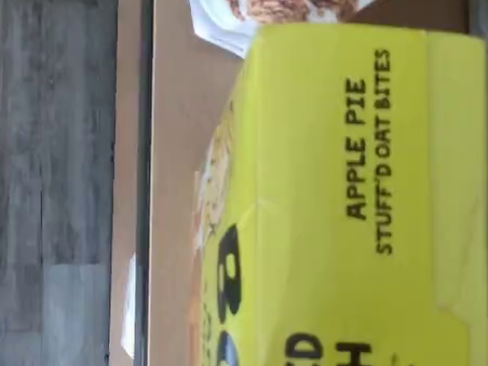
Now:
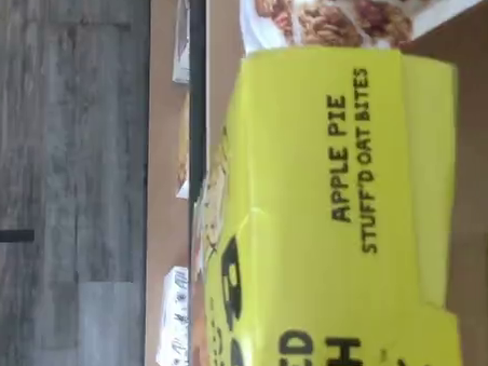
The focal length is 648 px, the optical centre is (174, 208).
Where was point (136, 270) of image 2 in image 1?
[103, 251]
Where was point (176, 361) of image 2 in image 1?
hidden
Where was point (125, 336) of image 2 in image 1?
[91, 319]
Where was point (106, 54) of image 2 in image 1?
[73, 30]
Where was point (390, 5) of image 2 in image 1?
out of view
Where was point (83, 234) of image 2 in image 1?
[48, 216]
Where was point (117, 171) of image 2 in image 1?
[83, 151]
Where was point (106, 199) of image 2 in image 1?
[72, 179]
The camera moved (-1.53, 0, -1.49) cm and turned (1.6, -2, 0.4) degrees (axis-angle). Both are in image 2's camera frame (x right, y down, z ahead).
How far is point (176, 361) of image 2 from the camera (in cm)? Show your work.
In image 1: hidden, so can't triangulate
Estimated depth ≈ 73.7 cm
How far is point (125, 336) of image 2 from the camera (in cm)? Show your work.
In image 1: (91, 319)
Lens distortion: small
Without the rotation = (91, 319) rotated by (-1.6, 2, -0.4) degrees = (114, 338)
Parallax in x = 114 - 125 = -11 px
Pixels from centre = 114 - 174 = -60 px
Depth = (focal length × move right - pixels from centre × move ahead) / parallax = (648 × (-1.53) - (-60) × (-1.49)) / (-11) = (-991.44 - 89.4) / (-11) = -1080.84 / (-11) = 98.3 cm
